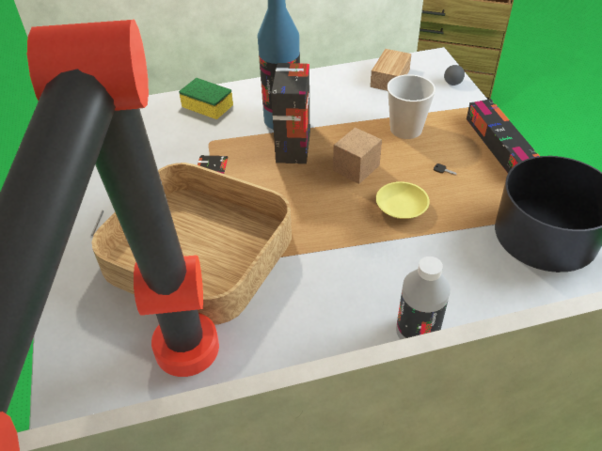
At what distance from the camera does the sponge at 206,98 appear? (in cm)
123.8 centimetres

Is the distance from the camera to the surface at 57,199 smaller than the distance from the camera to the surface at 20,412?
yes

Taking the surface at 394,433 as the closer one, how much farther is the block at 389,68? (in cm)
58.1 centimetres

